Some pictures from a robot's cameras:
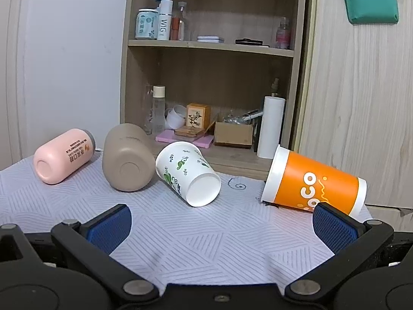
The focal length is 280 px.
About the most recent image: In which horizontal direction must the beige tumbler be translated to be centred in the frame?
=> right
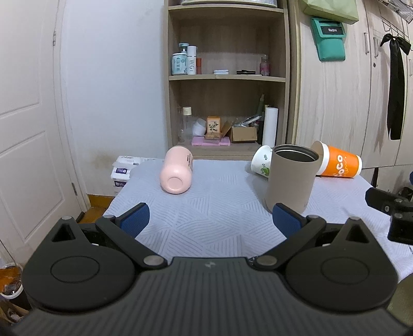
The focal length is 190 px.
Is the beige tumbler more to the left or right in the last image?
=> right
